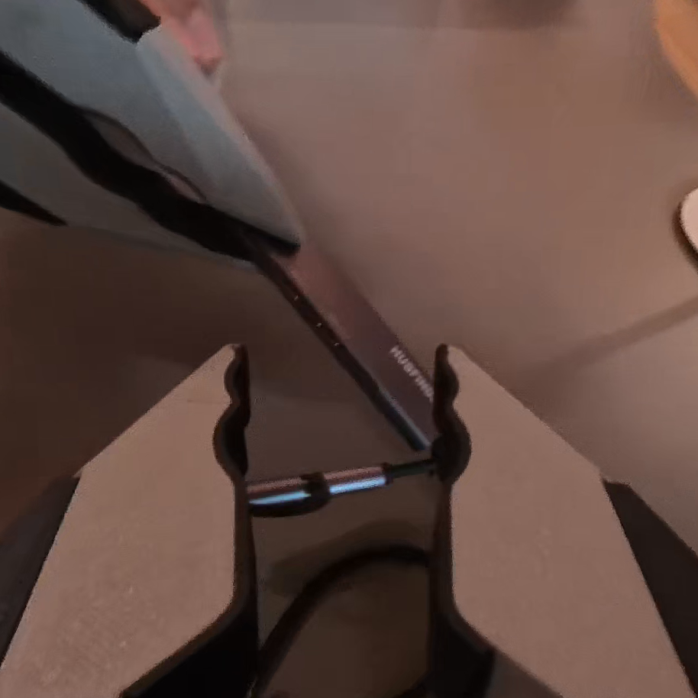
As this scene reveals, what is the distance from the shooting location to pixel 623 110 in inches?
13.78

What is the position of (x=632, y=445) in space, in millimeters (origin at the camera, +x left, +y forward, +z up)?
(-112, 239, -40)

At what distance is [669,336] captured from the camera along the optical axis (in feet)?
0.890

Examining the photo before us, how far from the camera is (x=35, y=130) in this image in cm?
17.1

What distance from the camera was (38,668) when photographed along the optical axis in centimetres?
6.2

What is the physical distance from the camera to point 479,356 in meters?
0.251

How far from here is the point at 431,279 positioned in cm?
26.8

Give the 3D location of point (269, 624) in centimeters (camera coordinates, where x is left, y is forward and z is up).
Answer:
(2.5, 18.5, -8.7)

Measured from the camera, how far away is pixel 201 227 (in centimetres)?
18.4

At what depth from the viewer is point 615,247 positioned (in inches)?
11.59

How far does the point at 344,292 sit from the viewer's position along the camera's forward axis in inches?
7.48
